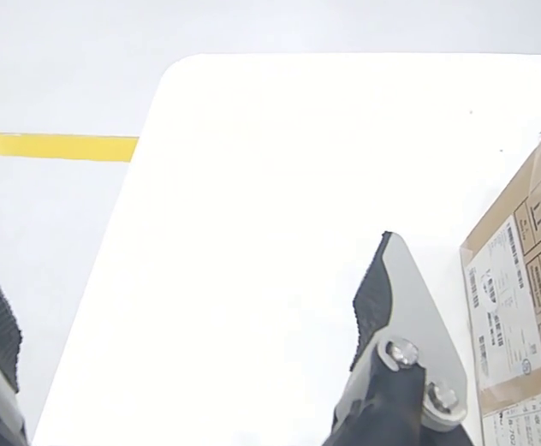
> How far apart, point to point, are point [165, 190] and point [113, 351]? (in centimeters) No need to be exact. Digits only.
18
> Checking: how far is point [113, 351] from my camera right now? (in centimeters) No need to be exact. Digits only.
37
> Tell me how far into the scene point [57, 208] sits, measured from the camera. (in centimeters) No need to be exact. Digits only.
115
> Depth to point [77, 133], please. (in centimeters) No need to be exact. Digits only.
128
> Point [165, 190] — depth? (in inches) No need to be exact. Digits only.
18
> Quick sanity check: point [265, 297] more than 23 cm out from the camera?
Yes.
